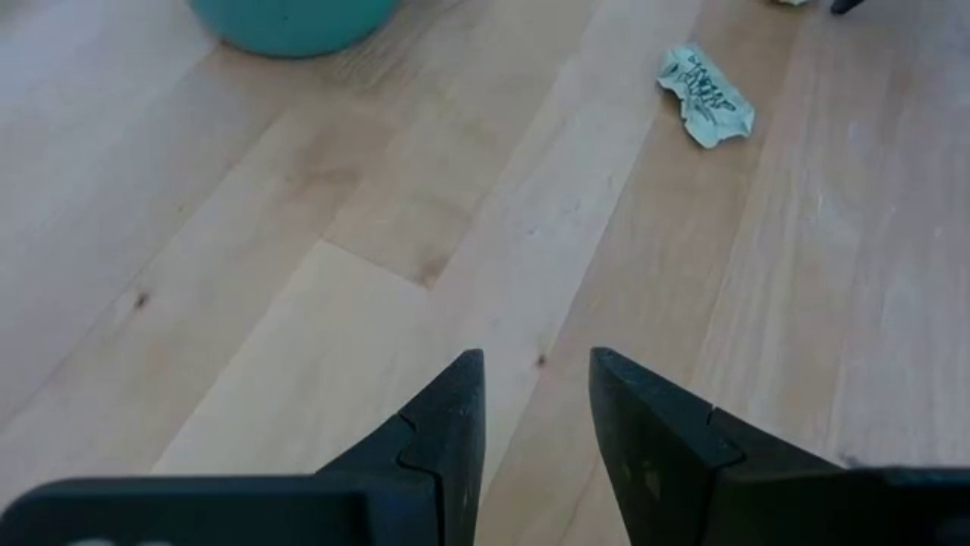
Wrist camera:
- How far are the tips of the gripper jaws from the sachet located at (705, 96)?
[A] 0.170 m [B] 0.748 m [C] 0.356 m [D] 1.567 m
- [A] 0.170 m
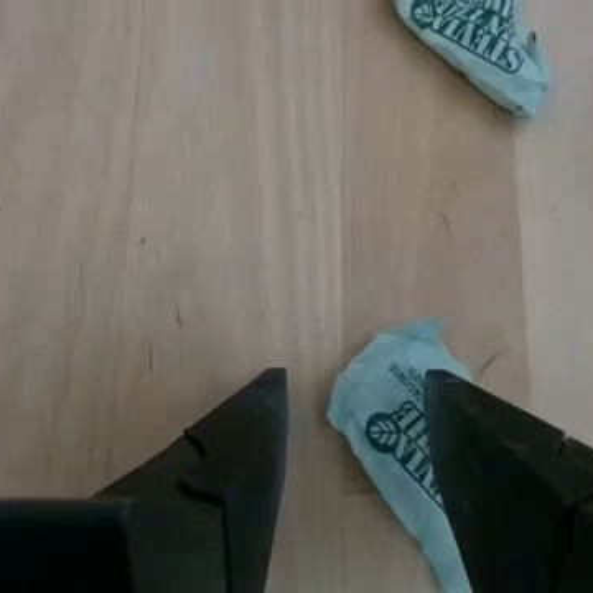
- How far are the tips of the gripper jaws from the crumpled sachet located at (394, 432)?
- 0.014 m
